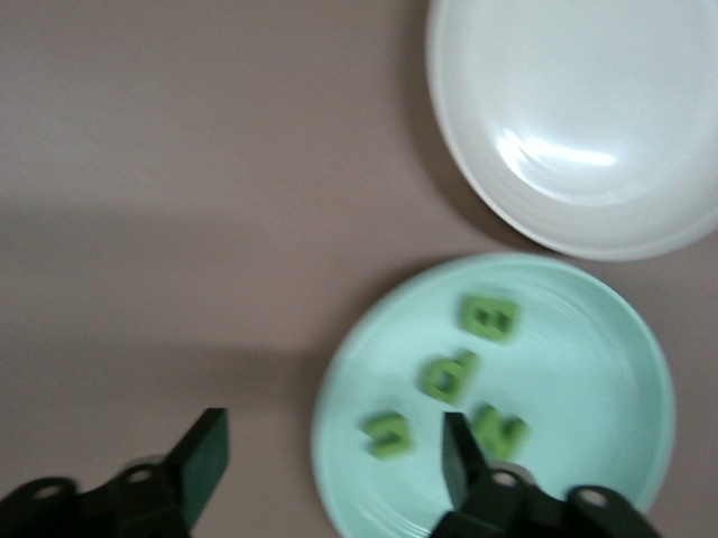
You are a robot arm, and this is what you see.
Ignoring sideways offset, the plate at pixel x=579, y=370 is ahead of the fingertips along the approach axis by 91 millimeters.
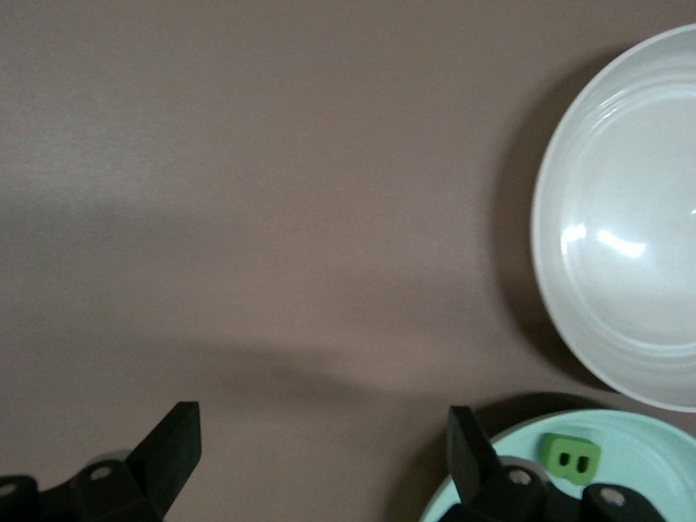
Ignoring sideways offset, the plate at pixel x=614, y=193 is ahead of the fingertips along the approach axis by 86 millimeters.
